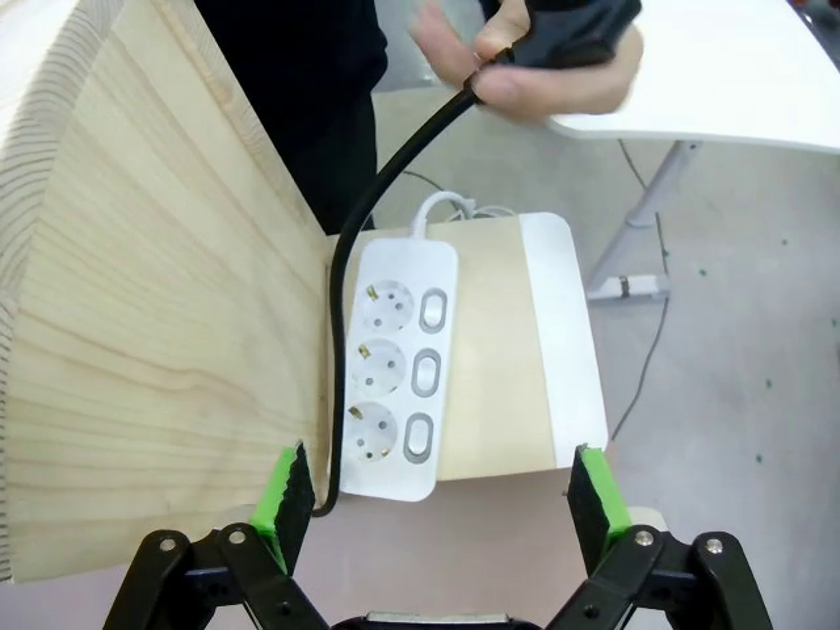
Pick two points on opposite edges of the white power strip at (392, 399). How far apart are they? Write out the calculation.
Physical size: about 17.6 cm
Edge pixels: (383, 498), (409, 239)
Apparent size = sqrt((409 - 383)^2 + (498 - 239)^2) = 260 px
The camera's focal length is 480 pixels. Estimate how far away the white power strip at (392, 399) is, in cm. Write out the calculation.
Distance from the camera = focal length * physical size / apparent size = 480 * 17.6 / 260 = 32.5 cm
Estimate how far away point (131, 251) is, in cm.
12.7
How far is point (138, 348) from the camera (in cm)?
12.9
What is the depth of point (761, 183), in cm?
142.9
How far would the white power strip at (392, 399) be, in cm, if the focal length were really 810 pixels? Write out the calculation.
Distance from the camera = focal length * physical size / apparent size = 810 * 17.6 / 260 = 54.8 cm
